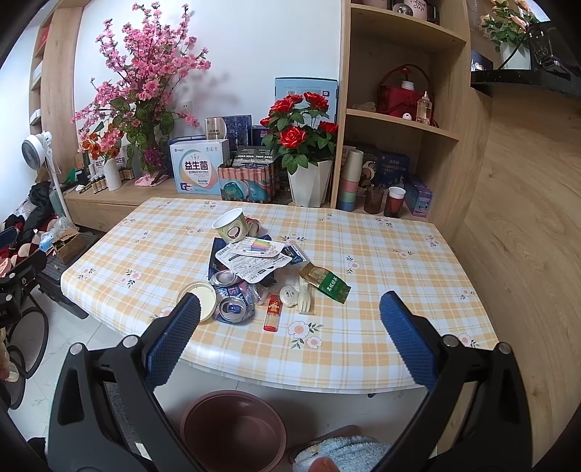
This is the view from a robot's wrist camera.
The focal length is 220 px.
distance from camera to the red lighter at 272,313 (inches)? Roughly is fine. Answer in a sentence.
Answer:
The estimated depth of the red lighter at 272,313 from the camera is 16 in.
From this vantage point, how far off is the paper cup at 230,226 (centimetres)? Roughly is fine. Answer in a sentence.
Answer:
The estimated depth of the paper cup at 230,226 from the camera is 50 cm.
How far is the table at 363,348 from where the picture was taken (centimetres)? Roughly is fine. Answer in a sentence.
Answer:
The table at 363,348 sits 35 cm from the camera.
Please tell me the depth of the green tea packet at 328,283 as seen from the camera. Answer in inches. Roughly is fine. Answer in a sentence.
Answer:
The distance from the camera to the green tea packet at 328,283 is 18 in.
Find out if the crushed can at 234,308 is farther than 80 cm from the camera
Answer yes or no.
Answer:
No.
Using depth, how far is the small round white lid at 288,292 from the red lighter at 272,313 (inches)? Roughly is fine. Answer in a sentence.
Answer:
The segment joining the small round white lid at 288,292 and the red lighter at 272,313 has a length of 2 in.
